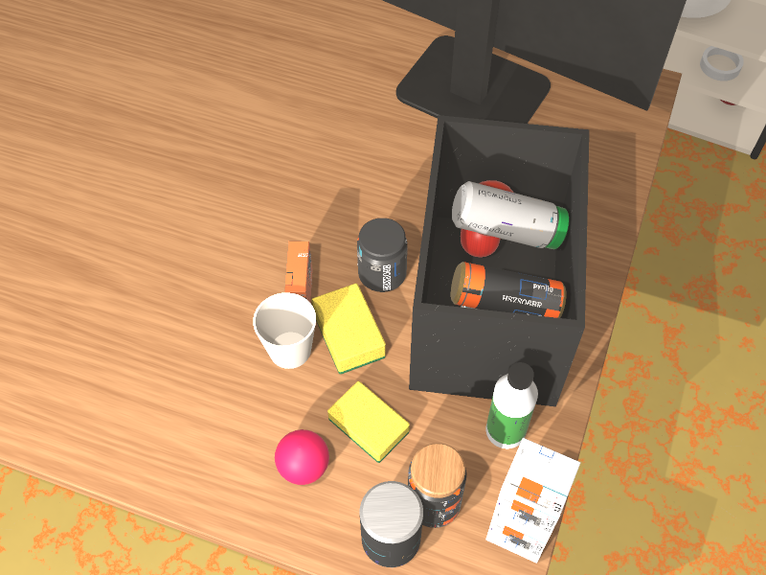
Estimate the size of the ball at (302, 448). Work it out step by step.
Real span ≈ 6.7 cm
Edge pixels: (302, 429), (302, 484)
Span in pixels = 484 − 429 = 55 px
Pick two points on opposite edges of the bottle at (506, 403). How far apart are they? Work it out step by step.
Real span ≈ 5.1 cm
Edge pixels: (492, 399), (532, 411)
Span in pixels = √((532 − 492)² + (411 − 399)²) = 42 px
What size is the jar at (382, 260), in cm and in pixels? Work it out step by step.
Real span ≈ 10.9 cm
Edge pixels: (382, 218), (382, 291)
Span in pixels = 291 − 218 = 73 px
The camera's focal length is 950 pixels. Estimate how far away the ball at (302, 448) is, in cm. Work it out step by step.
Distance from the camera = focal length × real span ÷ span in pixels = 950 × 6.7 ÷ 55 = 115.7 cm
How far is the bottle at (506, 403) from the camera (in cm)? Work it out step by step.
Distance from the camera = focal length × real span ÷ span in pixels = 950 × 5.1 ÷ 42 = 115.4 cm
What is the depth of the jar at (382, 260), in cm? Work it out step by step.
Distance from the camera = focal length × real span ÷ span in pixels = 950 × 10.9 ÷ 73 = 141.8 cm
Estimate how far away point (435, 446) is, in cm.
112.8
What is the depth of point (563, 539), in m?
1.841
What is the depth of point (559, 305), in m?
1.157
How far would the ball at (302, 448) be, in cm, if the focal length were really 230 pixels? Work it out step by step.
Distance from the camera = focal length × real span ÷ span in pixels = 230 × 6.7 ÷ 55 = 28.0 cm
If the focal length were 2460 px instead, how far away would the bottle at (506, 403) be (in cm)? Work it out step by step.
Distance from the camera = focal length × real span ÷ span in pixels = 2460 × 5.1 ÷ 42 = 298.7 cm
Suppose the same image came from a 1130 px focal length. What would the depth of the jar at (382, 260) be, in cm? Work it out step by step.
Distance from the camera = focal length × real span ÷ span in pixels = 1130 × 10.9 ÷ 73 = 168.7 cm
